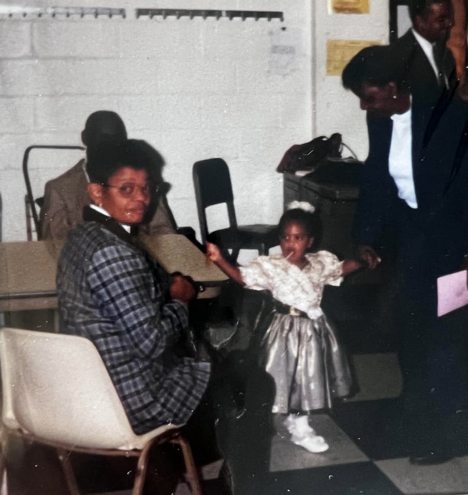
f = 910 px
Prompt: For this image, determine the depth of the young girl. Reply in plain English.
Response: Approximately 3.00 metres.

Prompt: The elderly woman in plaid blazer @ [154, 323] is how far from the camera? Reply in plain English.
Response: It's 2.68 metres away.

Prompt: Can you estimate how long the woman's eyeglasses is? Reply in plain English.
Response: around 0.17 metres

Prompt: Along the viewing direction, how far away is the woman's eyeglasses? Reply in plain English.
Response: 2.69 metres or so.

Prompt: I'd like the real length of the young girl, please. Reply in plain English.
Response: close to 0.79 metres

